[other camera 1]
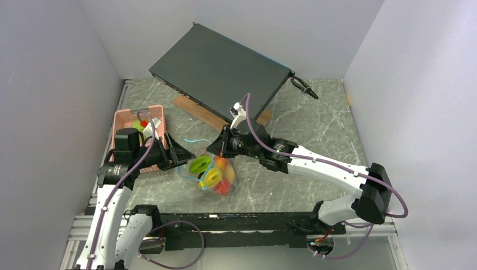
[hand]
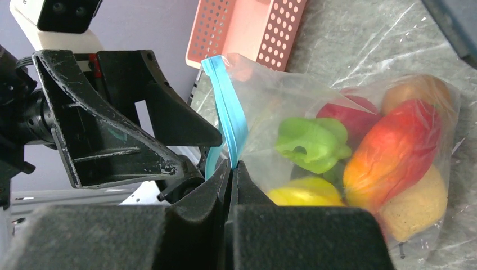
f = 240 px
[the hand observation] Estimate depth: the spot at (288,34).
15.6 inches

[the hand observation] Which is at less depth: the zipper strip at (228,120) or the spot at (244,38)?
The zipper strip at (228,120)

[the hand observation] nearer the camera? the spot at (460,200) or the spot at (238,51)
The spot at (460,200)

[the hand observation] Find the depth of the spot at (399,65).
11.8 inches

